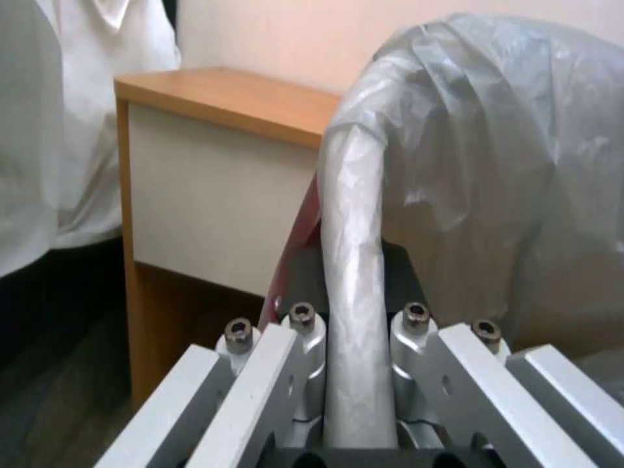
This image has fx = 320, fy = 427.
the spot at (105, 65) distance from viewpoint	40cm
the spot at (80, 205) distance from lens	38cm
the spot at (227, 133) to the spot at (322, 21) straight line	36cm
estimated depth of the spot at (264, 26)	60cm
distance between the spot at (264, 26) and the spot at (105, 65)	30cm
